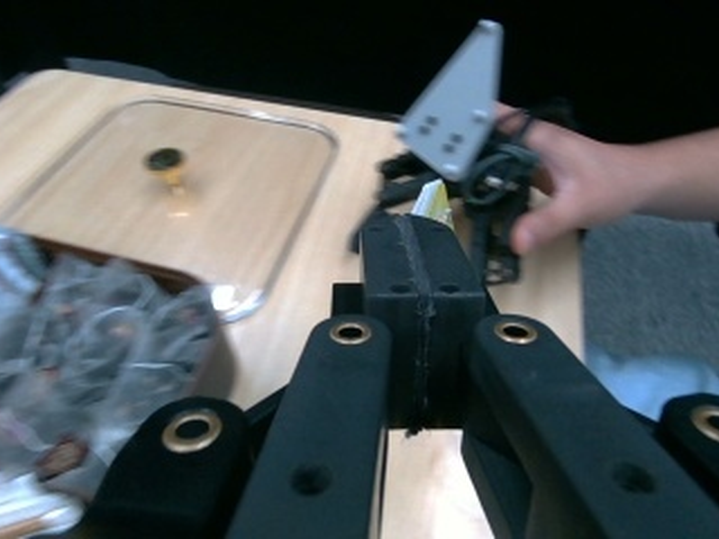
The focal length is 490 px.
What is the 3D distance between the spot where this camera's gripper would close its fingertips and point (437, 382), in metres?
0.03

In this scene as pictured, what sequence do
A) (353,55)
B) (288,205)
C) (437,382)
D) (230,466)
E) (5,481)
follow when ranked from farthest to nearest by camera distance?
(353,55) → (288,205) → (5,481) → (437,382) → (230,466)

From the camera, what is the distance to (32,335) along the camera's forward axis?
27.6 cm

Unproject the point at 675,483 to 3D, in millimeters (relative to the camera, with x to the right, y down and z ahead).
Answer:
(33, 22, 49)

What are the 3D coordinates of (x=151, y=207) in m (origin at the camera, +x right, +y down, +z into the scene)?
(-0.178, -0.053, 0.420)

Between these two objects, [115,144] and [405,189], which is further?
[115,144]

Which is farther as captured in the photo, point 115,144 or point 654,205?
point 115,144

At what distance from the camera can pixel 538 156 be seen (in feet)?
0.96

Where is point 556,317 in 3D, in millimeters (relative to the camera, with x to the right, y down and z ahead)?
(143, 35, 351)

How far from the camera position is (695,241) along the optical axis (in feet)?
4.00

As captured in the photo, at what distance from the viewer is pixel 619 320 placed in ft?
3.50

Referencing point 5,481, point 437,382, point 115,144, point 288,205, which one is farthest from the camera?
point 115,144

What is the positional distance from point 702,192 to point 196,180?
398 mm

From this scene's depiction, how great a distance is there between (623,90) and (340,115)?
1.058 feet

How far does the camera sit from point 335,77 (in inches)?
23.42

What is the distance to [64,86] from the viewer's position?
545 millimetres

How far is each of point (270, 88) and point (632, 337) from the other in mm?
900

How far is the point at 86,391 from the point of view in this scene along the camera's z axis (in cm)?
24.8

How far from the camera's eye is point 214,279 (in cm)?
37.1

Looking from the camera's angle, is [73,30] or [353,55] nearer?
[353,55]

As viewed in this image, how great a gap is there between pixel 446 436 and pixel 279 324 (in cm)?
13.6

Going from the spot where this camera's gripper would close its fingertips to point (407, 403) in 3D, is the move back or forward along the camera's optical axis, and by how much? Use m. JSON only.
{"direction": "back", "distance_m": 0.021}

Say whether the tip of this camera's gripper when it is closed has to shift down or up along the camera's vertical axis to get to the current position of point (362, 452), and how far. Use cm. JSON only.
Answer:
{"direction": "down", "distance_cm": 1.8}

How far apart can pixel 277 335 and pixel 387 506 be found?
13.3cm

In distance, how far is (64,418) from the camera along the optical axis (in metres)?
0.24

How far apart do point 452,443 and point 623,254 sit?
1.08m

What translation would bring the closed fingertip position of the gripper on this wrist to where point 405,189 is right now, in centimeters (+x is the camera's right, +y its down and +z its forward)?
(2.1, -6.0, 24.2)
